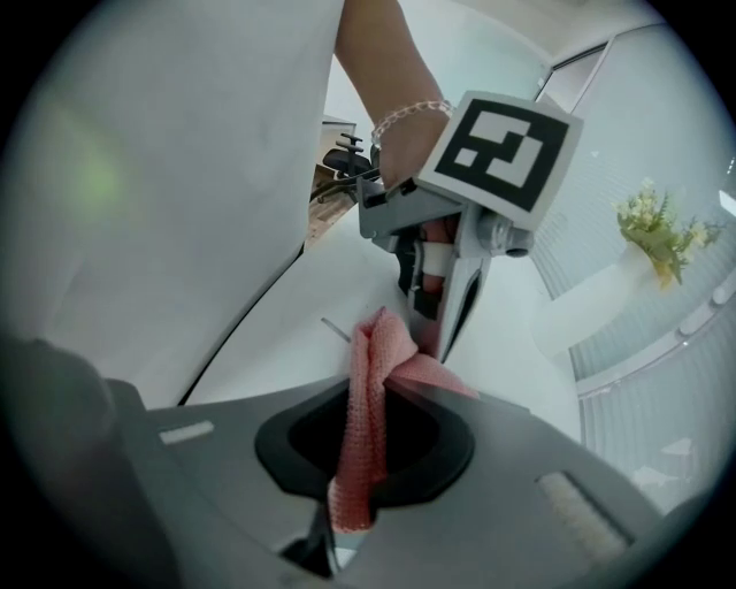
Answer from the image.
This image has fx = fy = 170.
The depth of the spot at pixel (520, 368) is 19.3 cm.
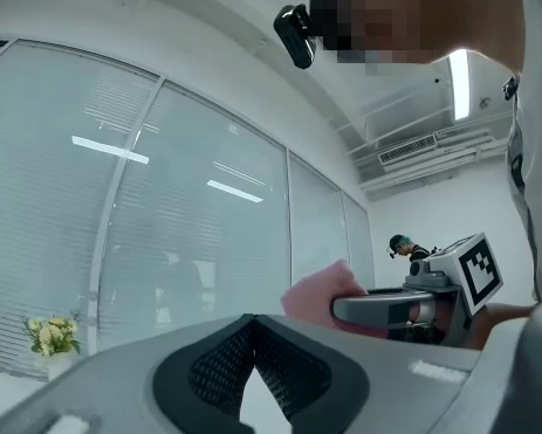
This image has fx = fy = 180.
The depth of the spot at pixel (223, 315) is 78.3 cm.
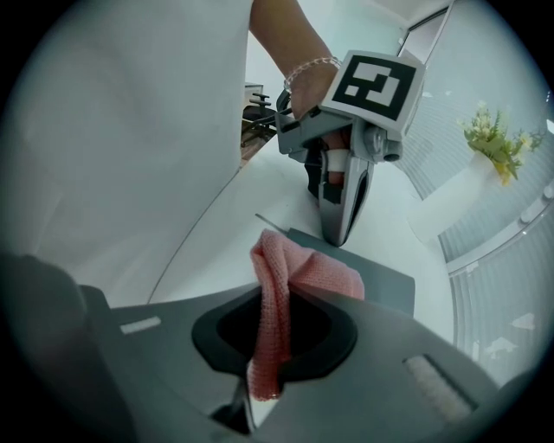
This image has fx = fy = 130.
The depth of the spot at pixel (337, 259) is 14.2 cm.
